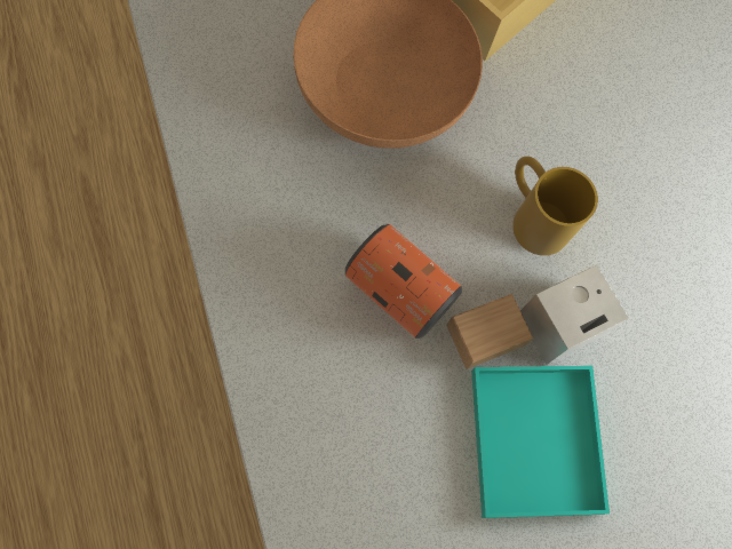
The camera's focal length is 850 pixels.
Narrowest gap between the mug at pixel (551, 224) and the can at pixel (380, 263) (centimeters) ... 10.3 centimeters
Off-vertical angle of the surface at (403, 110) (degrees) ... 90°
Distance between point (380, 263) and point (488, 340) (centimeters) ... 14.3 centimeters
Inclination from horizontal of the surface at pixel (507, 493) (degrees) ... 0°
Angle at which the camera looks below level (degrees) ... 71°
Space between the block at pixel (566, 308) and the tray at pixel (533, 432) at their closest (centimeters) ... 0.5 centimeters
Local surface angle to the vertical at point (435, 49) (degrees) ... 60°
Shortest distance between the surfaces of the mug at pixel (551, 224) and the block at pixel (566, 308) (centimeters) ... 4.3 centimeters
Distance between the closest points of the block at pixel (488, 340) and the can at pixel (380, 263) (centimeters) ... 0.9 centimeters
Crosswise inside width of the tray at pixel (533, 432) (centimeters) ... 12.2 centimeters
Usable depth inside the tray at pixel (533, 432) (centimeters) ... 1.5 centimeters
